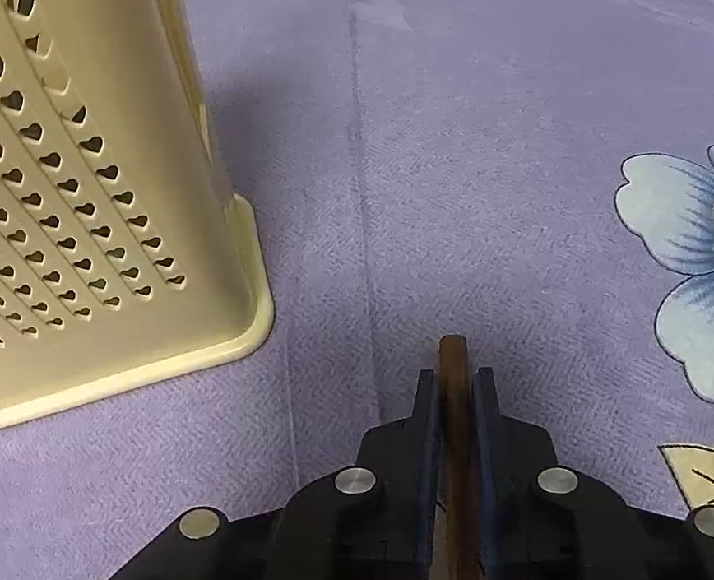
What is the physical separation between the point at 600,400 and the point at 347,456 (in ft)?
0.228

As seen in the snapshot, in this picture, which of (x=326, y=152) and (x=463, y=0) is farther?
(x=463, y=0)

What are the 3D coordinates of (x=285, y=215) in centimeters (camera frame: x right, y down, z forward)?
(-2.5, -2.5, 16.9)

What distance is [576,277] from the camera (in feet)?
0.475

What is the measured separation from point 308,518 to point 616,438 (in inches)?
3.45

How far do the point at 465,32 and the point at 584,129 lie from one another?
0.281 feet

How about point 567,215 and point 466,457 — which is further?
point 567,215

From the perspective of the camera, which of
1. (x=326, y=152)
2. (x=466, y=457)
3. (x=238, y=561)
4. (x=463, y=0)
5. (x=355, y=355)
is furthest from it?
(x=463, y=0)

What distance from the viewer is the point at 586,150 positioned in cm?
17.3

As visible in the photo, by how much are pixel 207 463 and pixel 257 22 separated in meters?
0.223

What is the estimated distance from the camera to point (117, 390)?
0.138 meters

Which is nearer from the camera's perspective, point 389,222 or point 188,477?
point 188,477

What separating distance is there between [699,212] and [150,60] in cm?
17.9

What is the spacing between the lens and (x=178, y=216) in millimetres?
99

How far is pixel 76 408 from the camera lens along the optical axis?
0.139m

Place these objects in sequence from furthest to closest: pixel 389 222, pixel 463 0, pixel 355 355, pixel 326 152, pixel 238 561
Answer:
pixel 463 0 > pixel 326 152 > pixel 389 222 > pixel 355 355 > pixel 238 561

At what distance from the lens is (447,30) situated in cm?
22.4

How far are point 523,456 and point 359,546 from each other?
0.035 metres

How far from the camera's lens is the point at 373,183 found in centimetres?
17.3

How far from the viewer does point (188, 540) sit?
0.070 m

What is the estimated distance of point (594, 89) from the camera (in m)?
0.192

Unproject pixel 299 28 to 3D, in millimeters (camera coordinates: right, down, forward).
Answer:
(-35, -133, 236)

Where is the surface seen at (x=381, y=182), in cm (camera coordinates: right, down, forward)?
(0.8, -3.7, 17.3)
